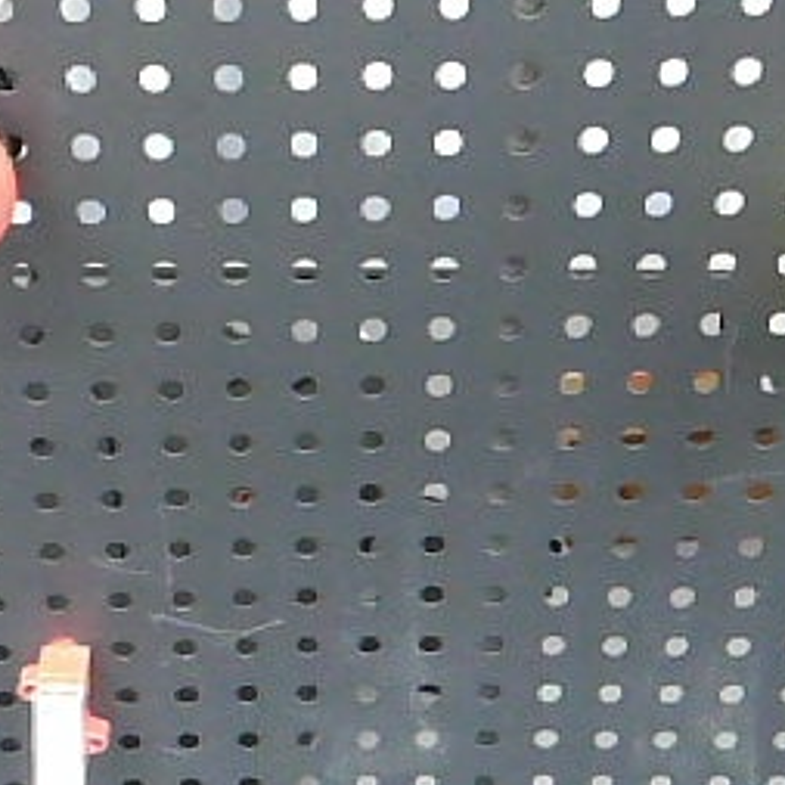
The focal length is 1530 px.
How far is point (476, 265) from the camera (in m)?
0.347
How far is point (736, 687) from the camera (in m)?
0.402
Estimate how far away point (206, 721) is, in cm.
40.6
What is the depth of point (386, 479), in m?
0.372
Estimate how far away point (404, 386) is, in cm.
36.1
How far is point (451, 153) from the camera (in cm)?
33.5
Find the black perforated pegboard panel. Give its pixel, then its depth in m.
(79, 243), 0.342 m
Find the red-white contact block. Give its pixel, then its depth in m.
(66, 730), 0.383 m
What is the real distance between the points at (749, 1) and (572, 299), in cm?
7.7
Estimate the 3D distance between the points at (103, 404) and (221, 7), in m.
0.102
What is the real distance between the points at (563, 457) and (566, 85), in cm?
9.6
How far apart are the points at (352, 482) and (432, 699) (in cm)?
7.3
